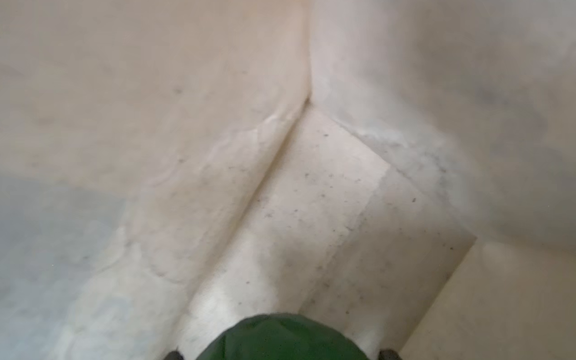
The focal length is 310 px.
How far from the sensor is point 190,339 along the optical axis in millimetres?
147

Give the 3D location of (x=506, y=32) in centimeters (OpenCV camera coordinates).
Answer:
(3.8, -2.4, 5.6)

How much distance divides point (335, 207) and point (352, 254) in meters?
0.024

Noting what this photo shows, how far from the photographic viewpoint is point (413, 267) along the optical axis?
0.479 ft

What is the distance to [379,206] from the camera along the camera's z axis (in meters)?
0.151

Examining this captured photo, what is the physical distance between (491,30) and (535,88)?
14 mm

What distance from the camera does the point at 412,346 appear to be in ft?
0.448

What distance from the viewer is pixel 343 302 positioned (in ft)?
0.483

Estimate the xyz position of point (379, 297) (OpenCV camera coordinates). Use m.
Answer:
(0.044, 0.053, 0.146)

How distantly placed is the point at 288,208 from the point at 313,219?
0.046 feet

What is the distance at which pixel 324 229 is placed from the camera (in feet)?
0.504

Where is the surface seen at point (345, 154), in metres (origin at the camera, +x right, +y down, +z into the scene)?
(0.029, -0.012, 0.158)

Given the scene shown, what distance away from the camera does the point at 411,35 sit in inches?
2.87

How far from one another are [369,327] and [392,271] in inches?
1.07

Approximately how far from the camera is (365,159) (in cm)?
15.5

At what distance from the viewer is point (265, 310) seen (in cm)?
14.8
